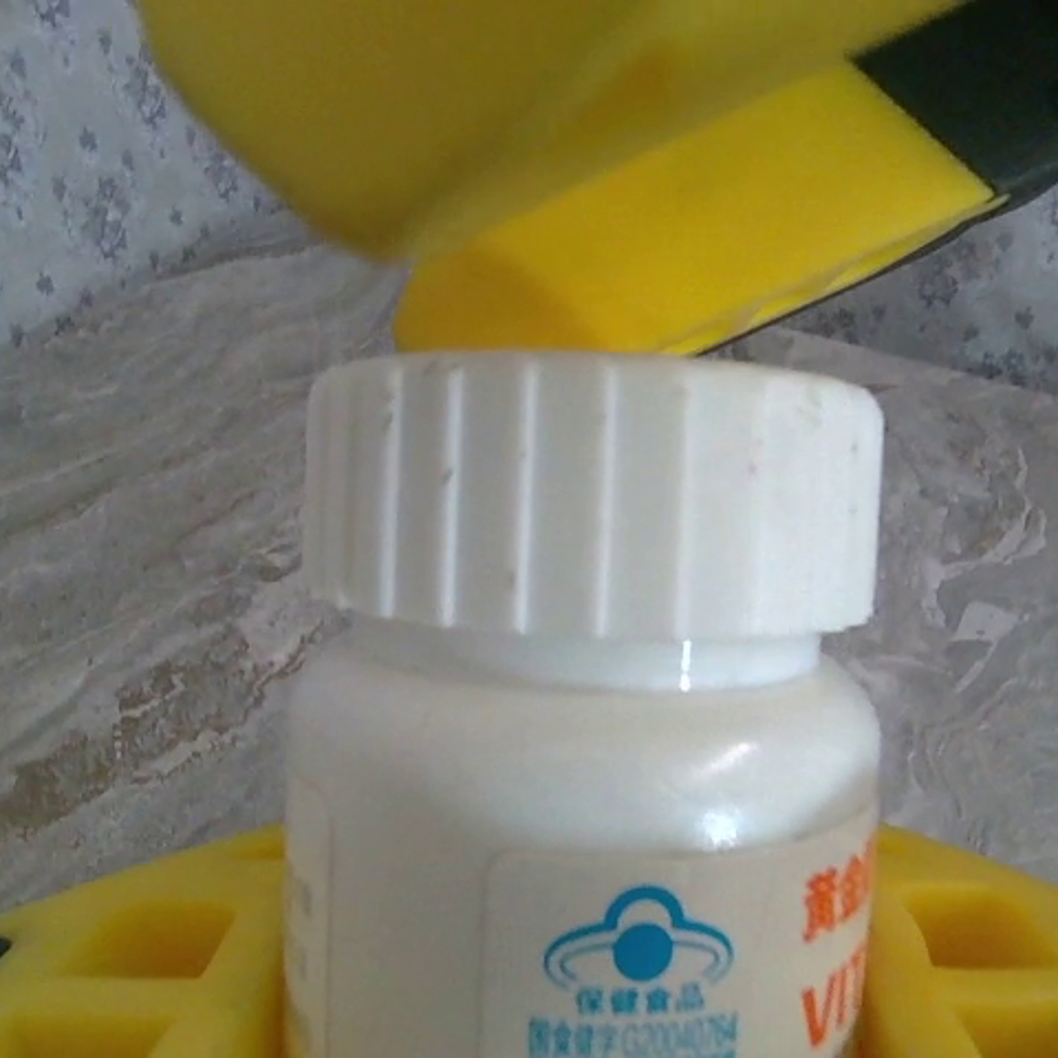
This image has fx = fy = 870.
the ribbed white cap width (real) (inches):
0.6
the ribbed white cap overall length (inches):
1.4
depth at the small white bottle (inches):
1.8
depth reading for the ribbed white cap (inches):
1.8
